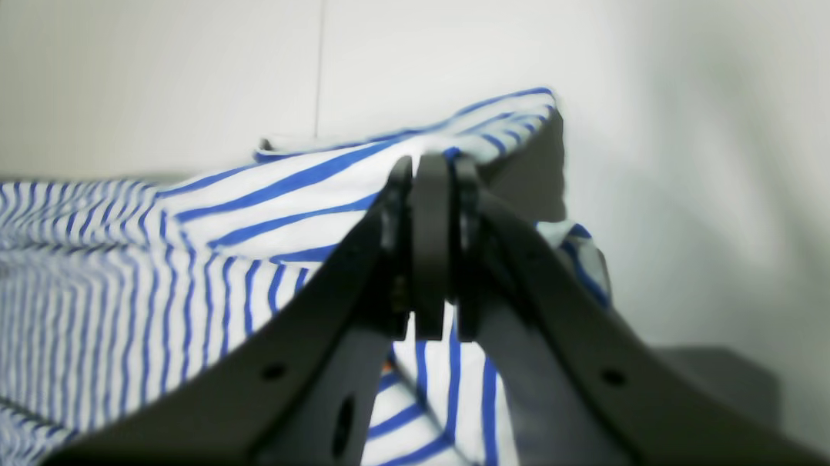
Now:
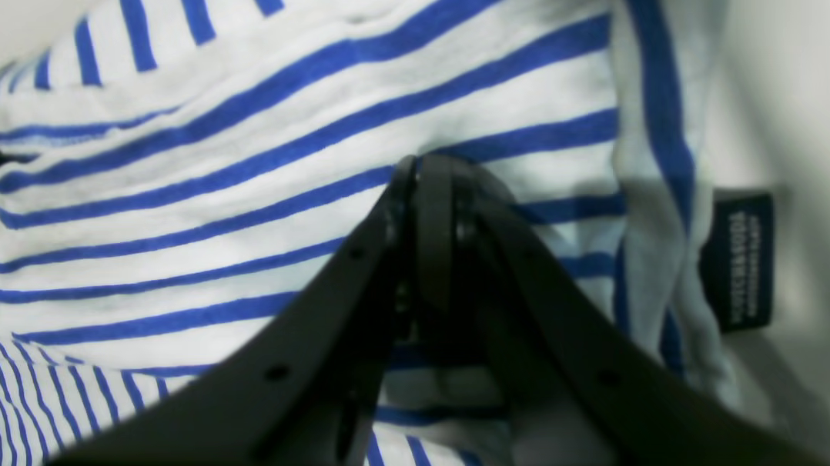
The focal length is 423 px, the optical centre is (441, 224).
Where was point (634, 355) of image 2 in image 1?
on the gripper
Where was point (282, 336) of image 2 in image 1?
on the gripper
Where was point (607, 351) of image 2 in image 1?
on the gripper
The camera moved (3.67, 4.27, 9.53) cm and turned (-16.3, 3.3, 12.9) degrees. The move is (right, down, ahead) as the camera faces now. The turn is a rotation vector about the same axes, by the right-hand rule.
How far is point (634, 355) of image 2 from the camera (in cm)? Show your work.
In image 1: it moves with the camera, so can't triangulate
Estimated depth ≈ 6.1 cm
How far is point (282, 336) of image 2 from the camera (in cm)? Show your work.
In image 1: it moves with the camera, so can't triangulate
Estimated depth ≈ 6.3 cm
